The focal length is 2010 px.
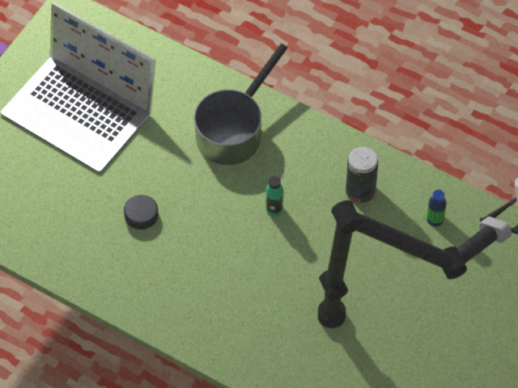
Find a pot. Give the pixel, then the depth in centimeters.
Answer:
(232, 120), 515.3 centimeters

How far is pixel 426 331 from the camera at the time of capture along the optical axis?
483.4 cm

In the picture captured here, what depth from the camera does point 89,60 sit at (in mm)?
5157

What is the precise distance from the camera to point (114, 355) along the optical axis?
18.941 ft

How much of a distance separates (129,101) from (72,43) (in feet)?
0.685

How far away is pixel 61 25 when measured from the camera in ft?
16.846

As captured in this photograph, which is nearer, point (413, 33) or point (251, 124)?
point (251, 124)

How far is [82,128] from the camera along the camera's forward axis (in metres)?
5.130

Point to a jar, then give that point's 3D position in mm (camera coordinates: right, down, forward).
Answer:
(362, 175), at (252, -46, 4912)

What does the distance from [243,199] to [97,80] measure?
1.675 ft

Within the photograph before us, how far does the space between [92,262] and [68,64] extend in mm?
586

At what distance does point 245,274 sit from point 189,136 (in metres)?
0.431

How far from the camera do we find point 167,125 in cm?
515.0

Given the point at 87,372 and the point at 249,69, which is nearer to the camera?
the point at 87,372

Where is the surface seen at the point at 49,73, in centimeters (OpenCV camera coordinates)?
(-54.2, -31.1, 522.0)

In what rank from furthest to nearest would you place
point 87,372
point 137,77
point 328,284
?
point 87,372
point 137,77
point 328,284

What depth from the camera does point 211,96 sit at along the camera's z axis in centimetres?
509.5

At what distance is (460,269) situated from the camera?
4.588 meters

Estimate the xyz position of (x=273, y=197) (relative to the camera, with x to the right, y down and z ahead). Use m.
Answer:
(0.037, 0.009, 4.930)
